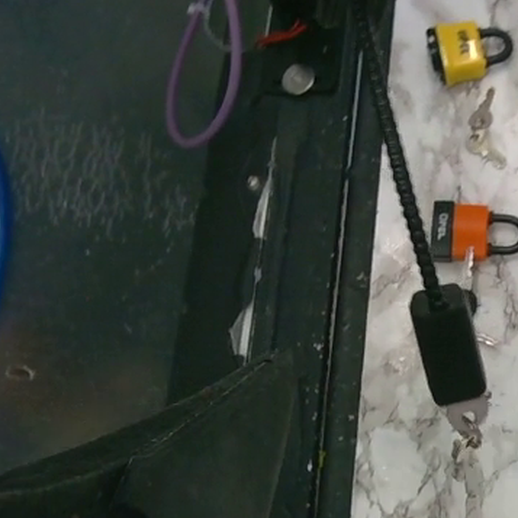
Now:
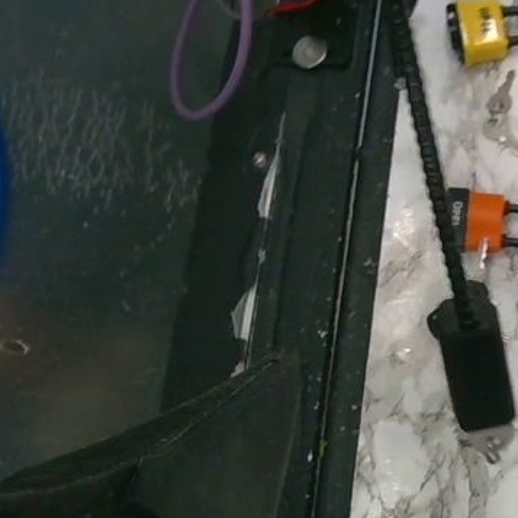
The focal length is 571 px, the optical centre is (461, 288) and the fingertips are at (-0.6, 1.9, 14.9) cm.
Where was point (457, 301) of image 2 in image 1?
[428, 290]
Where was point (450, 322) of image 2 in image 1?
[421, 306]
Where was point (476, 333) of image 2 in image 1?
[446, 313]
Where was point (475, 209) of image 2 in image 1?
[460, 220]
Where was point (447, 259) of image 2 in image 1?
[419, 258]
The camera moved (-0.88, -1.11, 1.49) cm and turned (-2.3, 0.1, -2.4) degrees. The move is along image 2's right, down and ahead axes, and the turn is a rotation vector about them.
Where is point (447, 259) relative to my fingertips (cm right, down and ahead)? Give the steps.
In image 1: (419, 258)
Lens distortion: small
Corrected for the turn = (419, 258) rotated by (2.3, -0.1, 2.4) degrees = (420, 233)
Parallax in x = 420 − 447 = -27 px
Pixels from centre = 420 − 461 = -41 px
Depth = (focal length × move right − pixels from centre × move ahead) / parallax = (571 × (-0.88) − (-41) × 1.49) / (-27) = (-502.48 − (-61.09)) / (-27) = -441.39 / (-27) = 16.3 cm
Right of the camera = (x − centre x) × depth / focal length = (447 − 461) × 16.3 / 571 = -0.4 cm
Down from the camera = (y − centre y) × depth / focal length = (259 − 288) × 16.3 / 571 = -0.8 cm
Offset = (right, down, depth) − fingertips = (-0.4, -0.8, 16.3) − (-0.6, 1.9, 14.9) = (0.2, -2.7, 1.4) cm
If I closed now, would that point be between the fingertips? no
